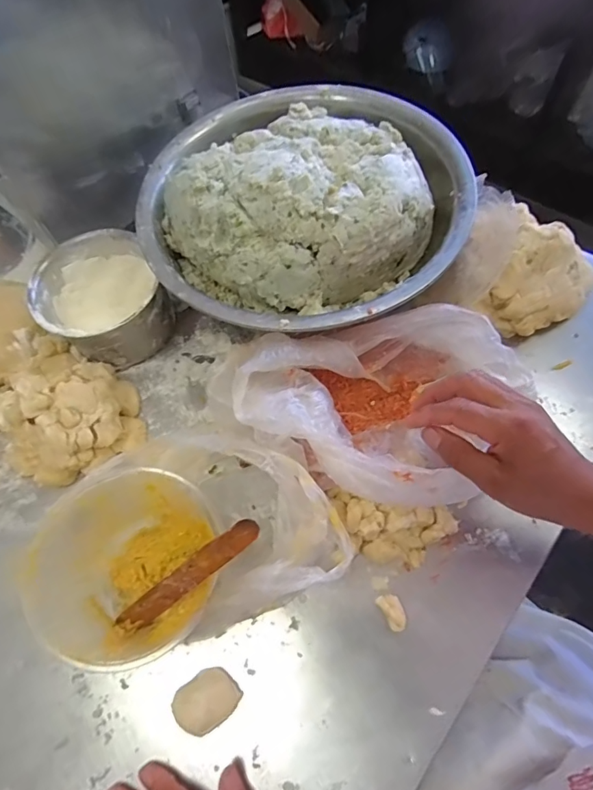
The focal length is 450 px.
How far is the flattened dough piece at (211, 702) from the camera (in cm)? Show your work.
Endpoints: (178, 725), (235, 680)
Physical span ≈ 6.5 cm
Span in the image = √((235 - 178)² + (725 - 680)²) = 73 px
Distance = focal length × physical span / span in the image = 450 × 6.5 / 73 = 40.1 cm
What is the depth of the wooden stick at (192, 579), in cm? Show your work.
Endpoints: (123, 628), (255, 522)
Physical span ≈ 14.8 cm
Span in the image = √((255 - 123)² + (628 - 522)²) = 169 px
Distance = focal length × physical span / span in the image = 450 × 14.8 / 169 = 39.4 cm
